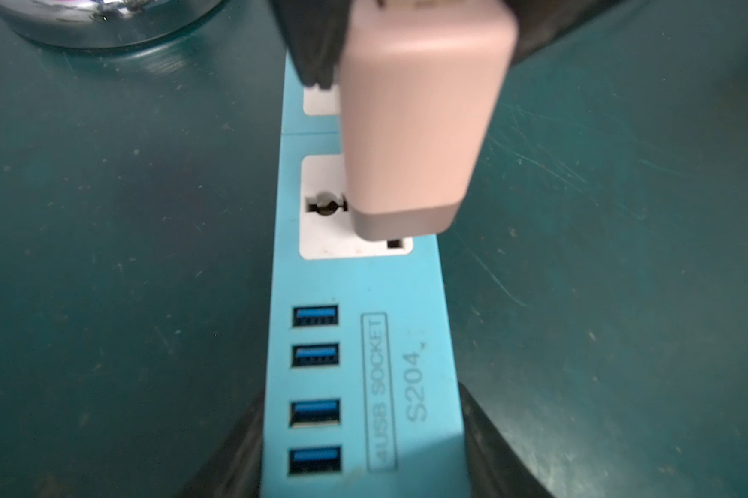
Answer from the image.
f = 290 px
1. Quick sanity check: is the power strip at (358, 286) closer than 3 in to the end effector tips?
Yes.
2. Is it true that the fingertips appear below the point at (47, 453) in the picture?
No.
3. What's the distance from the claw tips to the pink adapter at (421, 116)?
Roughly 0.084 m.
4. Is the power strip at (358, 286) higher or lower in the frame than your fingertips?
Higher.
